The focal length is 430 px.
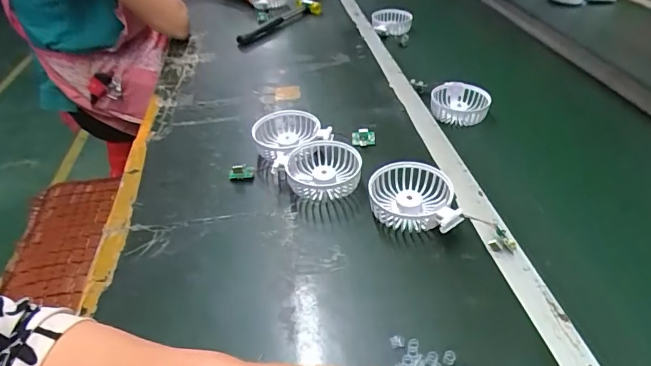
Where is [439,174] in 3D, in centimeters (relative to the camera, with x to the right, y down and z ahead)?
(12.8, -0.9, 48.2)

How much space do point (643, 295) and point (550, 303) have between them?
357mm

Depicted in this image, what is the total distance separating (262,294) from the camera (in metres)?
0.399

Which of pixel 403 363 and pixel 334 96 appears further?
pixel 334 96

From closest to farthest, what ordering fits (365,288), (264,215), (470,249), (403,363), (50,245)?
(403,363)
(365,288)
(470,249)
(264,215)
(50,245)

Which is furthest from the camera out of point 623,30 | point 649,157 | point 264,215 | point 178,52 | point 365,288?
point 623,30

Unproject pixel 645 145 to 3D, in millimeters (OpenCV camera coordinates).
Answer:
(482, -56, 646)

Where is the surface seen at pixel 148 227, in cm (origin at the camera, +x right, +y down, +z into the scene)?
(-19.8, 5.0, 47.9)

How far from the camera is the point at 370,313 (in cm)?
37.7

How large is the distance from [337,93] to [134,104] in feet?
1.789

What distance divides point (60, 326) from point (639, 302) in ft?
2.402

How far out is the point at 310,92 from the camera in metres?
0.716

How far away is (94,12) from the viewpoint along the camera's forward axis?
80.0 centimetres

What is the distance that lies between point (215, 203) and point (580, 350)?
0.388 m

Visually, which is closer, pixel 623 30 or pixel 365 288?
pixel 365 288

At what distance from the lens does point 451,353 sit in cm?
34.5

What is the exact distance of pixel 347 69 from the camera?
77.9 cm

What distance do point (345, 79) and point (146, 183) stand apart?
366 millimetres

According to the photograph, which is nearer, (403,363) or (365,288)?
(403,363)

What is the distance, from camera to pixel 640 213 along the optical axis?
0.631 metres

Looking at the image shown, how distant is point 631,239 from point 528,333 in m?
0.396

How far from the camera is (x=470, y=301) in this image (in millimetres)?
386

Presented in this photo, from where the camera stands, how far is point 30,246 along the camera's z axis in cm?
71.4
